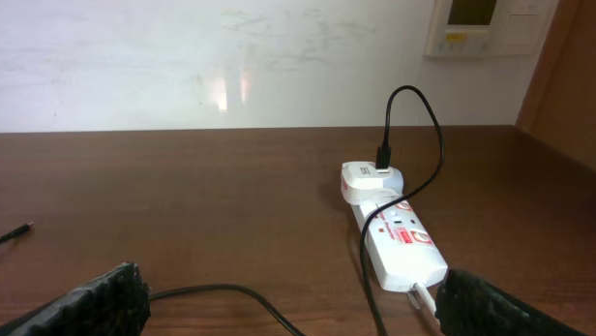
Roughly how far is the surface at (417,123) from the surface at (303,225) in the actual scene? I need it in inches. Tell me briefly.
Taking depth into account, the surface at (417,123) and the surface at (303,225) are 15.7 in apart.

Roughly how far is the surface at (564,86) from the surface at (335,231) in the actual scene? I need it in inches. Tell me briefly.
Taking depth into account, the surface at (564,86) and the surface at (335,231) are 20.9 in apart.

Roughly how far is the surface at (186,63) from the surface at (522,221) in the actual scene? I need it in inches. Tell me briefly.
Taking depth into account, the surface at (186,63) and the surface at (522,221) are 22.0 in apart.

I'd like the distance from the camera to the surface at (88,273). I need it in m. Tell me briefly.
From the viewpoint of this photo, the surface at (88,273) is 0.303 m away.

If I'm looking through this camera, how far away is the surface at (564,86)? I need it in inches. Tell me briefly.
The camera is separated from the surface at (564,86) by 22.3 in.

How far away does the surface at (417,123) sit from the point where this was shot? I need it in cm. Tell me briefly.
The distance from the camera to the surface at (417,123) is 65.1 cm.

